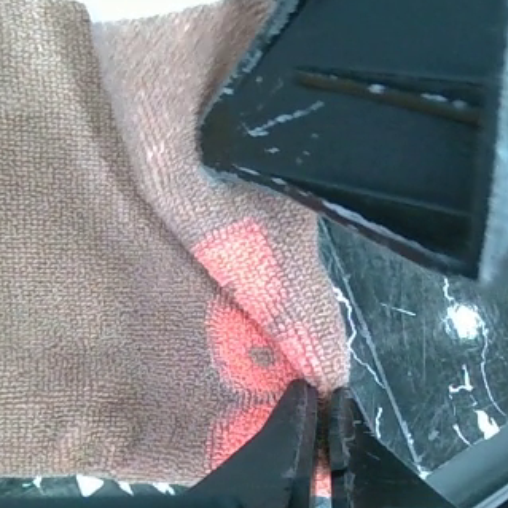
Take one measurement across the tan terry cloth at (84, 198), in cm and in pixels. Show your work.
Physical span ≈ 11.6 cm
Edge pixels: (84, 7), (84, 473)
Span in the image = 473 − 7 = 466 px
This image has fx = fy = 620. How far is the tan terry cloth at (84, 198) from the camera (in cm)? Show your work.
Distance = focal length × physical span / span in the image = 620 × 11.6 / 466 = 15.4 cm
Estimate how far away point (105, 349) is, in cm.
16.0
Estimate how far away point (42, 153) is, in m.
0.15
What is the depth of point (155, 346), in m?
0.16
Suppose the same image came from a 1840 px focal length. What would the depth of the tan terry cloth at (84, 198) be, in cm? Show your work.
Distance = focal length × physical span / span in the image = 1840 × 11.6 / 466 = 45.8 cm
